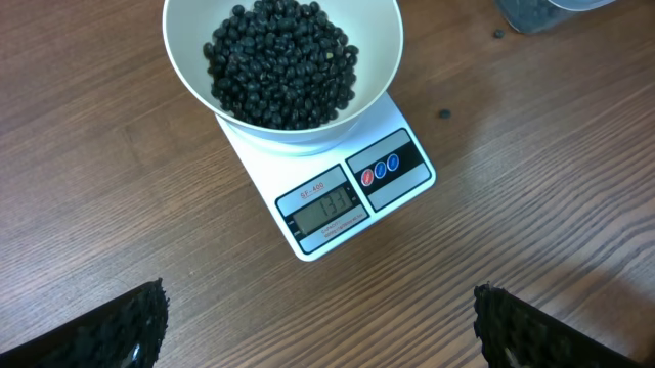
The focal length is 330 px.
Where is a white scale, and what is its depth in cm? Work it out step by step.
Pixel: (331, 190)
Edge pixels: (259, 192), (399, 110)
Span in pixels = sqrt((399 - 259)^2 + (192 - 110)^2) = 162 px
Physical span ≈ 15.1 cm
Depth = focal length * physical span / span in pixels = 330 * 15.1 / 162 = 30.8 cm
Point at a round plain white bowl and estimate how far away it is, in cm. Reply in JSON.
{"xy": [369, 19], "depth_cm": 27.4}
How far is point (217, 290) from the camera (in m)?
0.285
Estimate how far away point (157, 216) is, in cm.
29.1
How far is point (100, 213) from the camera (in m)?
0.286
